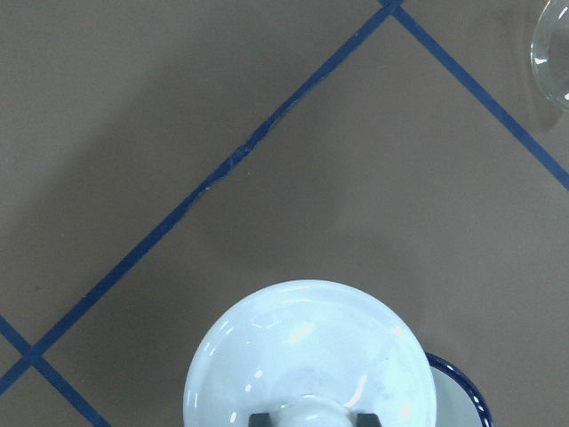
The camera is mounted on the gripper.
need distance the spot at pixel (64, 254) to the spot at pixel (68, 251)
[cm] ~0.4cm
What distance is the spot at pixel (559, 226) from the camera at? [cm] ~32.4cm
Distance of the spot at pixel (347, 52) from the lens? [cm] ~32.4cm
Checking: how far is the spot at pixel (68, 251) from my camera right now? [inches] ~12.5in
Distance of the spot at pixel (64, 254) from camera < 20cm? No
